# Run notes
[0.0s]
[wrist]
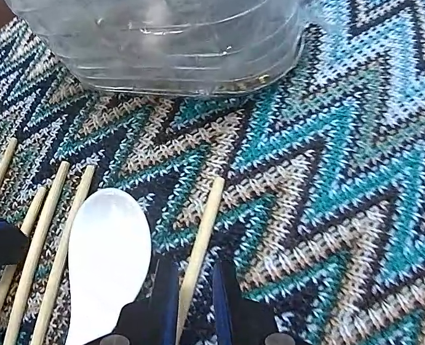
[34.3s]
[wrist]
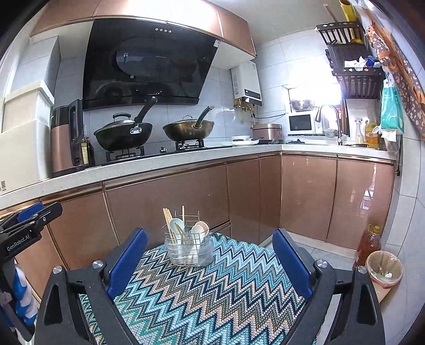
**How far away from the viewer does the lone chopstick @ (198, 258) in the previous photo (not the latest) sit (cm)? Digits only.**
15.5

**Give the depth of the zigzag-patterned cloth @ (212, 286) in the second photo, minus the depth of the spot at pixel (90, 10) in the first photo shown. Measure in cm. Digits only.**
24.2

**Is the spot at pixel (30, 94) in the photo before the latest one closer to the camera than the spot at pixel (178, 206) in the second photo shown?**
Yes

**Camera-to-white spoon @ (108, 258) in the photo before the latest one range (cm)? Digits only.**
15.5

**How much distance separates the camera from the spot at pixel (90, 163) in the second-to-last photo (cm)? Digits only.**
19.2

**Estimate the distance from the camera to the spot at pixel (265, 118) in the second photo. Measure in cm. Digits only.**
171.2

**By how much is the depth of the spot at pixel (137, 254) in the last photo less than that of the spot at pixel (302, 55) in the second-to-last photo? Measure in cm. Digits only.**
8.9

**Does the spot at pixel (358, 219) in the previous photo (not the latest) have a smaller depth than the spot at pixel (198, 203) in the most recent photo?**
Yes

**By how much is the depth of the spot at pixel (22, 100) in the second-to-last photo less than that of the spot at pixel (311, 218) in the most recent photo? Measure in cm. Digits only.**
81.8

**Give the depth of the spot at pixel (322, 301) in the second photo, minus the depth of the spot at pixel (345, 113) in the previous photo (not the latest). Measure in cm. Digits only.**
-12.7

